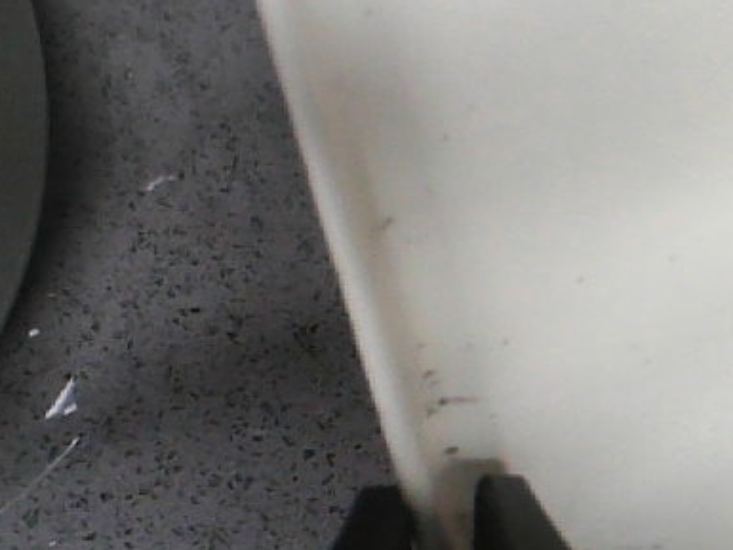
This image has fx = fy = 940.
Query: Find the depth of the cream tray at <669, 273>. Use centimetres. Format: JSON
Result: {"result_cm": 12.1}
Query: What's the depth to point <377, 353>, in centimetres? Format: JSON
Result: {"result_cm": 12.4}
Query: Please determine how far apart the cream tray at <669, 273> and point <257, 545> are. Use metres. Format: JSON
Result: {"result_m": 0.174}
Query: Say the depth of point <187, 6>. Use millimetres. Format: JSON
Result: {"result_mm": 283}
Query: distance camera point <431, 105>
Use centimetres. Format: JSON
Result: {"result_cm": 11.8}
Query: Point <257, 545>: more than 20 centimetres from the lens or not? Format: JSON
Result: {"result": true}
